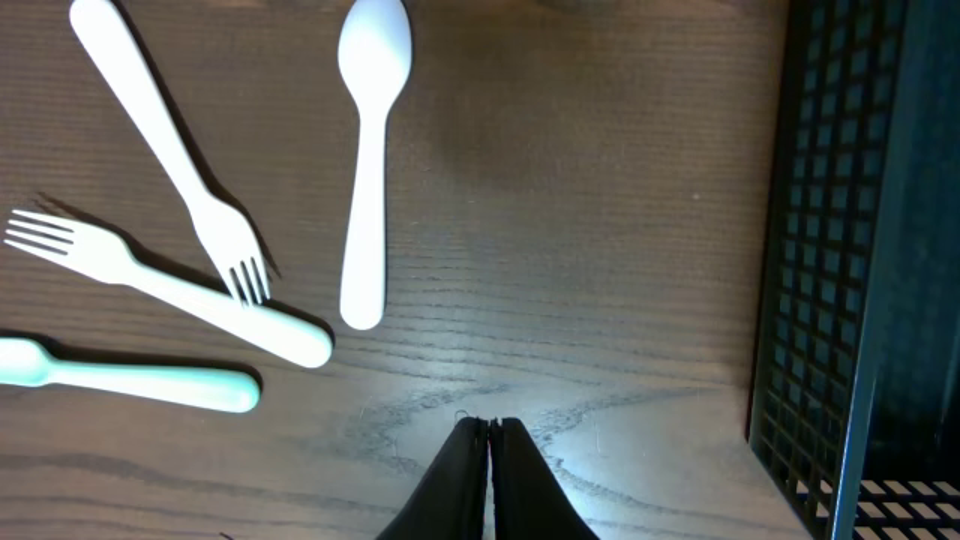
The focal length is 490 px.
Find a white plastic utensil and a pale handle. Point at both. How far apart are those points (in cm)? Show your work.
White plastic utensil: pixel (92, 252), depth ≈ 24.0 cm
Pale handle: pixel (365, 254), depth ≈ 24.1 cm
Difference in the image plane ≈ 13.6 cm
Depth difference = 24.1 - 24.0 = 0.1 cm
Distance = √(difference in the image plane² + depth difference²) = √(13.6² + 0.1²) = 13.6 cm
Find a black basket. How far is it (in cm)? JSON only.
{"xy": [855, 417], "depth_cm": 16.0}
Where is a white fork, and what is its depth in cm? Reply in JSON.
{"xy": [225, 231], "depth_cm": 23.6}
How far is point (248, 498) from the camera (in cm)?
26.7
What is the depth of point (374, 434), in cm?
26.0
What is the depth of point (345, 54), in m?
0.221
